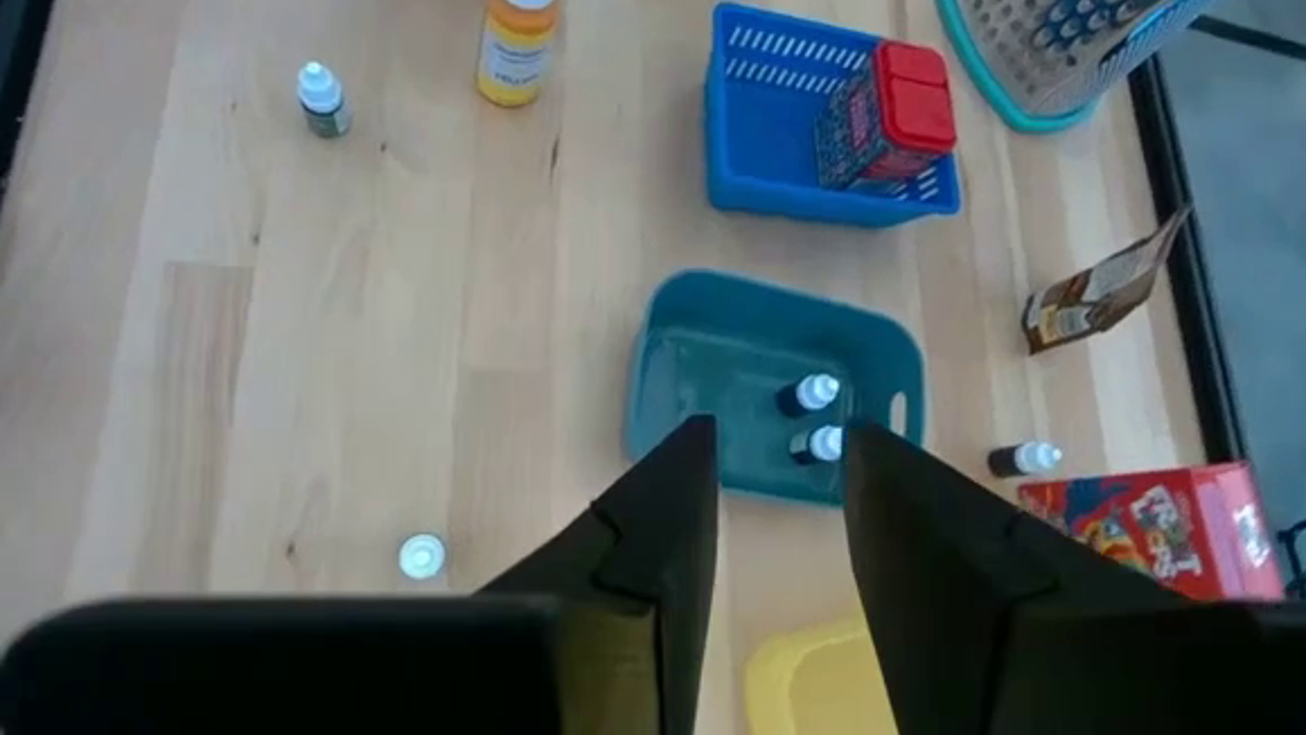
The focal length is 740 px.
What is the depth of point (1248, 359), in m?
1.904
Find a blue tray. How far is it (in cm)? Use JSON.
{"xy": [734, 337], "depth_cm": 41.7}
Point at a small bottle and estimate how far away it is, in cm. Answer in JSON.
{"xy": [319, 84], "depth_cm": 33.6}
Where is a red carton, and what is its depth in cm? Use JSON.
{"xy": [1169, 521], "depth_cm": 37.0}
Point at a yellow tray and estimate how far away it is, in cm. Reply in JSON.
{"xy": [844, 693], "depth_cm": 39.2}
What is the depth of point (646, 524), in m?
0.070
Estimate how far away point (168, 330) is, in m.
0.324
